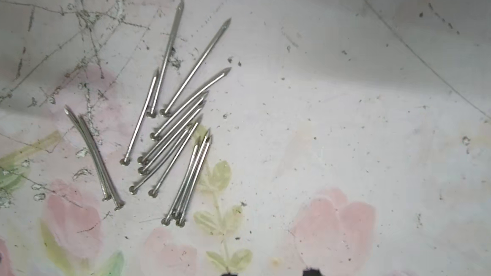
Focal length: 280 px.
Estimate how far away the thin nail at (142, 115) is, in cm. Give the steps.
Real size ≈ 7.0 cm
Edges: (123, 165), (157, 79)
Size in pixels = sqrt((157 - 123)^2 + (165 - 79)^2) = 92 px
Depth = focal length * real size / size in pixels = 280 * 7.0 / 92 = 21.3 cm
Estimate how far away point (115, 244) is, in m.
0.246
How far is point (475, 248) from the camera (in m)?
0.175
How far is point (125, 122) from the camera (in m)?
0.207
